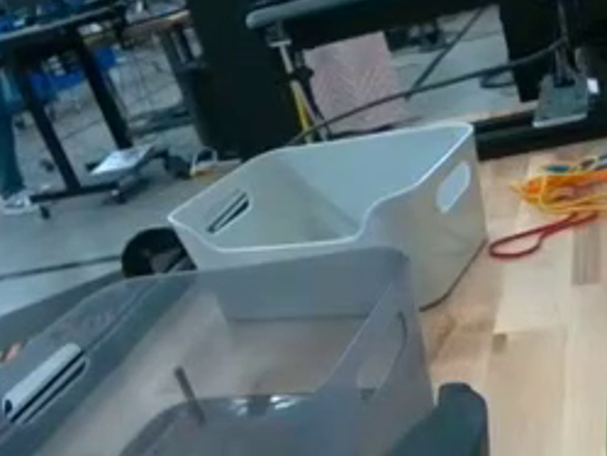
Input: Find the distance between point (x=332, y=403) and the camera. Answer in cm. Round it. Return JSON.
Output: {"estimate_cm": 30}
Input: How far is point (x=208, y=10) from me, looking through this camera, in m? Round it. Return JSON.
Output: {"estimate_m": 3.46}
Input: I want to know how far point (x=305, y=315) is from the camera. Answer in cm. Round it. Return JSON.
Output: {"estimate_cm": 43}
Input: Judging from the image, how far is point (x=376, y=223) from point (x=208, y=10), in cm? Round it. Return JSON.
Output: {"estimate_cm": 314}
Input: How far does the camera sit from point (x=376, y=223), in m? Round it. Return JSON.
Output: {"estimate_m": 0.47}
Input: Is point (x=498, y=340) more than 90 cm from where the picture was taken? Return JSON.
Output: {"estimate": false}
